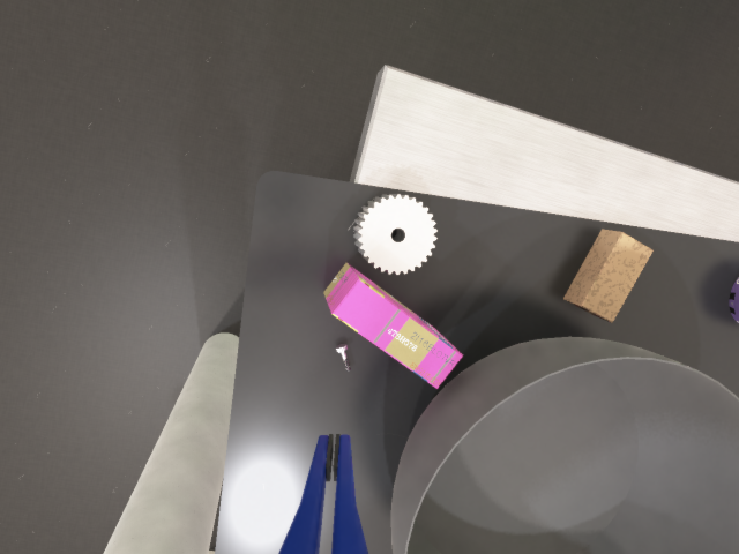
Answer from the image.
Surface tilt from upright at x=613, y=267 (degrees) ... 90 deg
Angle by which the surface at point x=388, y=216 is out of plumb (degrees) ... 90 deg
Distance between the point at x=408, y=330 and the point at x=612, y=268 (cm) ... 14.7 cm
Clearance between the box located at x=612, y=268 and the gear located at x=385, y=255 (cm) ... 10.5 cm
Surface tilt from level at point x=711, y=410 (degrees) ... 84 deg
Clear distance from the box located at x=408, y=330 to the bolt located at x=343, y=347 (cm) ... 1.8 cm
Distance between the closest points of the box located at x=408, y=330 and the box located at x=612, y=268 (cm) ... 9.1 cm
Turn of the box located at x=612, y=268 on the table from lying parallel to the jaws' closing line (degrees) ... 62 deg
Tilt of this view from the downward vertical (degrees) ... 14 deg
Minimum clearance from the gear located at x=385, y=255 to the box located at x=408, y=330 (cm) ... 0.8 cm
